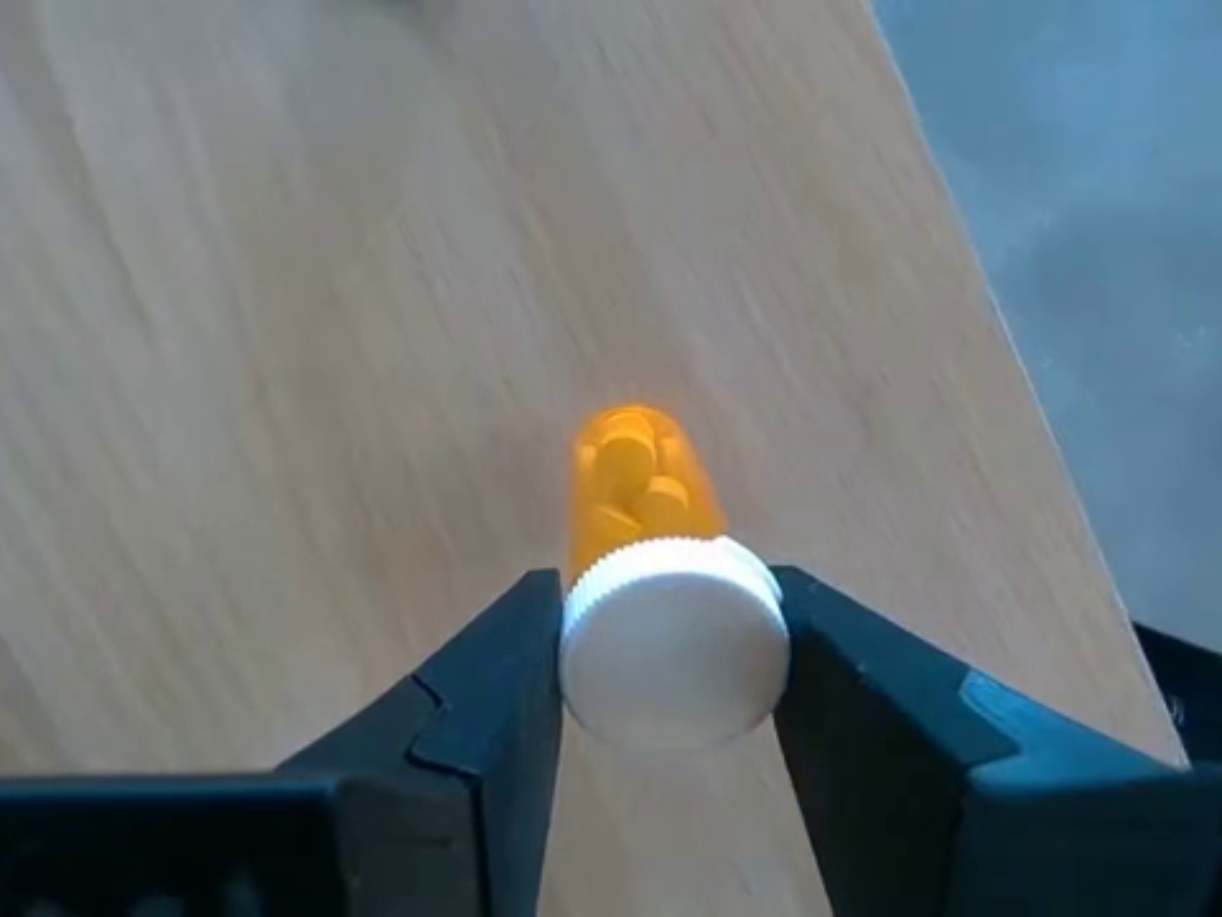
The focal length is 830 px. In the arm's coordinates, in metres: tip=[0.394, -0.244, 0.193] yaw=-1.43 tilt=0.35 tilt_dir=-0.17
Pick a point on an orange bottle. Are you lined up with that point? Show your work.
Orange bottle: at (632, 485)
Where the gripper would land: (675, 601)
Error right in the image ≈ -0.004 m
Error up in the image ≈ 0.015 m
Image right, in the arm's axes = (cos(yaw), sin(yaw)) = (cos(-1.43), sin(-1.43)) = (0.140, -0.990)
Image up, in the arm's axes = (-sin(yaw), cos(yaw)) = (0.990, 0.140)
Move = error right × image right + error up × image up = -0.004 × (0.140, -0.990) + 0.015 × (0.990, 0.140) = (0.014, 0.006) m
Goal = tip + move = (0.394, -0.244) + (0.014, 0.006) = (0.408, -0.238) m
Length of the move = √(0.014² + 0.006²) = 0.015 m
Lined up (within 0.02 m)? 0.015 < 0.02, so yes
